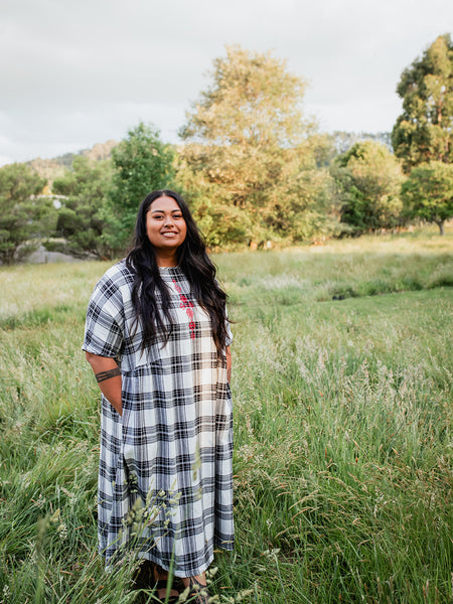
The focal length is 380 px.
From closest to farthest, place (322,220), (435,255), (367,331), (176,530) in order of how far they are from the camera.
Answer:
(176,530) → (367,331) → (435,255) → (322,220)

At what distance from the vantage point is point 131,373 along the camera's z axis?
5.60 ft

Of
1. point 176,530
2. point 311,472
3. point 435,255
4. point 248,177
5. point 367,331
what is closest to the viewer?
point 176,530

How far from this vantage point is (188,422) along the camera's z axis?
172cm

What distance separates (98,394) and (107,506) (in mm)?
1800

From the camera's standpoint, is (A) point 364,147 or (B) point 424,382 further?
(A) point 364,147

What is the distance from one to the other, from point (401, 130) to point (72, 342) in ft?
127

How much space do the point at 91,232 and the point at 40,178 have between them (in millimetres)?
4124

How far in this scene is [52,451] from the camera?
247cm

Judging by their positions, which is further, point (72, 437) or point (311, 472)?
point (72, 437)

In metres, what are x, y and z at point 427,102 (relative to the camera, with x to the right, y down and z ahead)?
(17.84, -17.75, 34.00)

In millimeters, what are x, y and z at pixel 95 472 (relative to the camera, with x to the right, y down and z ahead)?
(-851, 1106, 2480)

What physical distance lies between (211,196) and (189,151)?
3.06 meters

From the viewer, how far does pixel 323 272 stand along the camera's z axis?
1138cm

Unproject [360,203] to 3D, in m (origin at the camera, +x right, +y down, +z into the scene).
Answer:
(12.78, -9.34, 36.41)

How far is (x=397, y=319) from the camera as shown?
19.5 feet

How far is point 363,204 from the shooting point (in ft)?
121

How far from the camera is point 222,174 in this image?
22.1m

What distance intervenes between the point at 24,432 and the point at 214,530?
1.79 metres

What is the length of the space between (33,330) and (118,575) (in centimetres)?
492

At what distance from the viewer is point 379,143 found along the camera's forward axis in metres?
38.3

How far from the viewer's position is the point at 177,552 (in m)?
1.67
